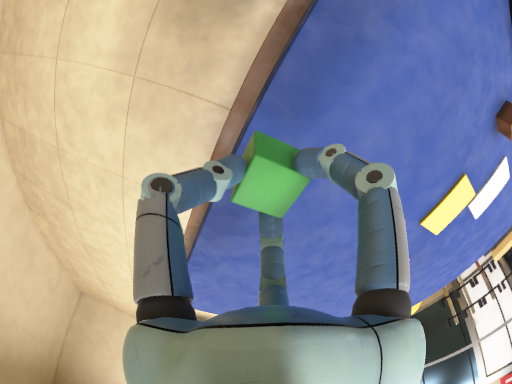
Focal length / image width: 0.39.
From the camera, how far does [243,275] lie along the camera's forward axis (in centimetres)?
39.7

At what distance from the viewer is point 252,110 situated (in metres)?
0.225

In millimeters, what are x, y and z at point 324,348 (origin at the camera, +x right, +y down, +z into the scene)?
(10, 23, 22)

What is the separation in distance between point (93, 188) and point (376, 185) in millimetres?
1795

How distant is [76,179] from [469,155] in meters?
2.093

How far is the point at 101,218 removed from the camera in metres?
1.474

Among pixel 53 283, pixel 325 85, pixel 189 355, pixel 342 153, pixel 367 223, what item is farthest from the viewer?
pixel 53 283

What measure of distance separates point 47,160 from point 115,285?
96.59 inches

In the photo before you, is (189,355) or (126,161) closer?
(189,355)

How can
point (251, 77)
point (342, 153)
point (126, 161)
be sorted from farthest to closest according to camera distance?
point (126, 161) → point (251, 77) → point (342, 153)

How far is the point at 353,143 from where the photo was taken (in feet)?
0.683

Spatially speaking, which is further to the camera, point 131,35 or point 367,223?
point 131,35

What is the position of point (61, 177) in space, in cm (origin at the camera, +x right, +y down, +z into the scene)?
(-171.5, -12.8, 118.5)

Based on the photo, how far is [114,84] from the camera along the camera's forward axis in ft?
2.595

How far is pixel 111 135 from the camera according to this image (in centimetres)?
98.2

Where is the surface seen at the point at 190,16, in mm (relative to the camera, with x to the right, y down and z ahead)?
(-290, -776, 619)

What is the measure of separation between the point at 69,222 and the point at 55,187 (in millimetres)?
535

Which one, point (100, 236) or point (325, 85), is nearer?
point (325, 85)

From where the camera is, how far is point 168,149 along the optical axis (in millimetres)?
1054

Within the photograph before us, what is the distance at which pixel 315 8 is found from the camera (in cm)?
12.2

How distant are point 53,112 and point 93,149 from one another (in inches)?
18.94

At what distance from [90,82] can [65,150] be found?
64.9 centimetres

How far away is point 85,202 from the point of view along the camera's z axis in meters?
1.356
